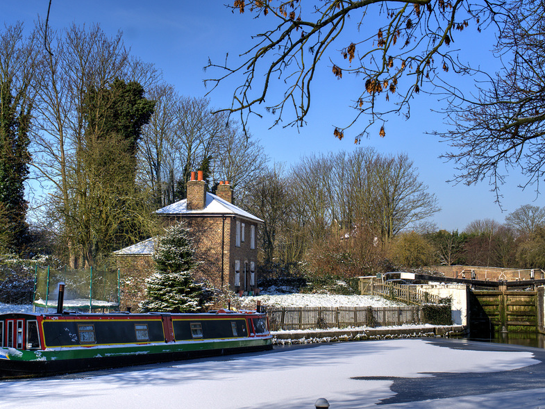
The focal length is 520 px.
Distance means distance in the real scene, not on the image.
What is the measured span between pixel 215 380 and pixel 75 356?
14.8ft

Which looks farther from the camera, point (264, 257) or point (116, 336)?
point (264, 257)

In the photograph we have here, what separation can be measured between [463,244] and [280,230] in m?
23.0

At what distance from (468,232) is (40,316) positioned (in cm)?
5379

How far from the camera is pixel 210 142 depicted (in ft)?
123

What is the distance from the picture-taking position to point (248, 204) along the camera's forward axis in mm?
41925

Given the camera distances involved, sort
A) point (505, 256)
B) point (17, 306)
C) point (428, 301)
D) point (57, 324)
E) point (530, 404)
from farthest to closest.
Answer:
point (505, 256) → point (428, 301) → point (17, 306) → point (57, 324) → point (530, 404)

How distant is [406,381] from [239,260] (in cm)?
1991

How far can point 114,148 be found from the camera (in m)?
24.8

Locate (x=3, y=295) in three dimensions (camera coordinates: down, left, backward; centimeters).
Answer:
(427, 1260, -2474)

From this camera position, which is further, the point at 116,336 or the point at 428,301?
the point at 428,301

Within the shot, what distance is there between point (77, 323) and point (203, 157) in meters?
25.1

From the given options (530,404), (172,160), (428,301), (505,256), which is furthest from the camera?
(505,256)

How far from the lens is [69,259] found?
26.1 metres

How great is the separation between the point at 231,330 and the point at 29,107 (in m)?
16.0

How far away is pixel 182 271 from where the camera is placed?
21.6m

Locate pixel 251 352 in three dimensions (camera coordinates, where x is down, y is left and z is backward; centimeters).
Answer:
(512, 72, -1808)

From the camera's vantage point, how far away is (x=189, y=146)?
3750 centimetres

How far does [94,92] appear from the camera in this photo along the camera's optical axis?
91.0 feet

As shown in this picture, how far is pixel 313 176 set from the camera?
45402 mm

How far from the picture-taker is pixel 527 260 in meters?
45.2

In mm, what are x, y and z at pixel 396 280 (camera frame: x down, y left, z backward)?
(4987, -8122, -33904)

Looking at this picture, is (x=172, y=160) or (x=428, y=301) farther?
(x=172, y=160)
